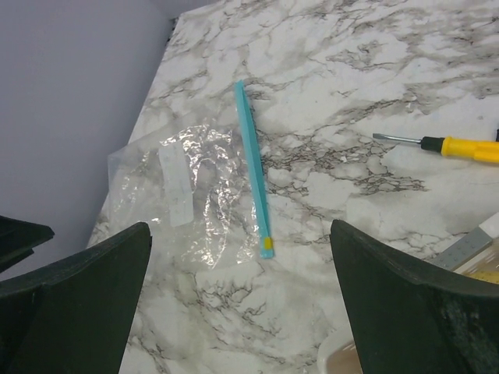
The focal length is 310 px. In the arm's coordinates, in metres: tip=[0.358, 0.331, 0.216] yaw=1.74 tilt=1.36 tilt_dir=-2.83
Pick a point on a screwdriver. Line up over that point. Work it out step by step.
Screwdriver: at (480, 151)
Spot straight below the gripper: (358, 280)
Error right in the image ~ 0.125 m
Error up in the image ~ 0.092 m
Image right, in the arm's axes = (cos(yaw), sin(yaw)) = (cos(1.74), sin(1.74)) = (-0.168, 0.986)
Image up, in the arm's axes = (-sin(yaw), cos(yaw)) = (-0.986, -0.168)
Move = error right * image right + error up * image up = 0.125 * (-0.168, 0.986) + 0.092 * (-0.986, -0.168) = (-0.112, 0.108) m
New position = tip + move = (0.358, 0.331) + (-0.112, 0.108) = (0.246, 0.439) m
Distance to move = sqrt((-0.112)**2 + 0.108**2) = 0.156 m
Lined up to begin with (within 0.02 m)? 0.156 >= 0.02, so no
